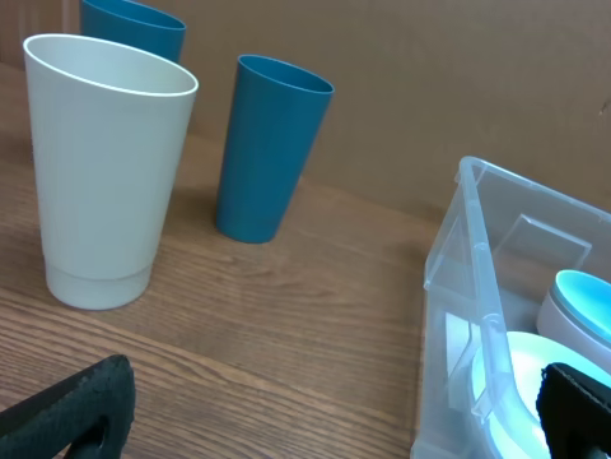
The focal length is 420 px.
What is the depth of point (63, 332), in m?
0.27
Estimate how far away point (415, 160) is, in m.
0.59
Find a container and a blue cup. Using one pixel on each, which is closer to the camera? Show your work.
Container: at (521, 233), depth ≈ 48.9 cm
Blue cup: at (283, 94), depth ≈ 33.7 cm
Compare the depths: 33.7 < 48.9
Closer to the camera: blue cup
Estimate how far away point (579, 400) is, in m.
0.08
